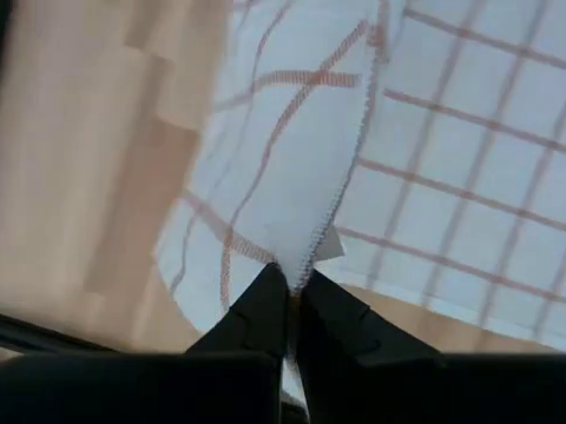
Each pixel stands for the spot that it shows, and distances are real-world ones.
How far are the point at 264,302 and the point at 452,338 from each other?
373 mm

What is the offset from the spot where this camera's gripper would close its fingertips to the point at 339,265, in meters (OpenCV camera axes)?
(0.050, 0.031, 0.257)

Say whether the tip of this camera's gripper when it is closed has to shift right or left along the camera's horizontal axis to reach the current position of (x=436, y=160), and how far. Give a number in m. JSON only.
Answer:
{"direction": "right", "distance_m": 0.137}

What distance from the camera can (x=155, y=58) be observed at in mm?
332

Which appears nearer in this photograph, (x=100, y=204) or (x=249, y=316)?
(x=249, y=316)

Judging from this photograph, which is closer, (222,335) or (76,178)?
(222,335)

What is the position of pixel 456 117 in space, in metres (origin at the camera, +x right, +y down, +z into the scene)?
(0.154, -0.085, 0.352)

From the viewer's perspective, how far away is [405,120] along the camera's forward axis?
0.35 m

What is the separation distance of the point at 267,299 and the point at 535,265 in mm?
390

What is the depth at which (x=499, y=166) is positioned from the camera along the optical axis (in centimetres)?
36.2

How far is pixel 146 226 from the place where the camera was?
0.35 metres

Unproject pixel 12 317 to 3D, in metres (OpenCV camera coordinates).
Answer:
(-0.272, 0.106, 0.360)

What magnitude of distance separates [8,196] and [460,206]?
424 millimetres

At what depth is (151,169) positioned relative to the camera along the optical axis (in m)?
0.35

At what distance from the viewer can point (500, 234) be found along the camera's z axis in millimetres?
373

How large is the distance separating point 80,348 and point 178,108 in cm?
25.3

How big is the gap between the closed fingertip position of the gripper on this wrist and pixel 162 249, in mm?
271

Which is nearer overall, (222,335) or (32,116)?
(222,335)

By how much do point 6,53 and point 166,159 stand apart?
0.561 feet

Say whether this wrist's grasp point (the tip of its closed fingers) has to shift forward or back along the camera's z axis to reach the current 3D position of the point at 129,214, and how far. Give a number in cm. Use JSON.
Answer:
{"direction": "forward", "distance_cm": 24.2}

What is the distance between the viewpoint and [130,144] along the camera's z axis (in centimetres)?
34.2

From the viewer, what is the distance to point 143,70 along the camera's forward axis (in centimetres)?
33.3

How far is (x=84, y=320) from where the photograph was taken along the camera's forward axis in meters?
0.36

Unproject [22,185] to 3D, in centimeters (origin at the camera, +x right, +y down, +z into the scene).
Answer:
(-24.6, -2.5, 34.1)

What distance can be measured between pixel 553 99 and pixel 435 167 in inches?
4.63
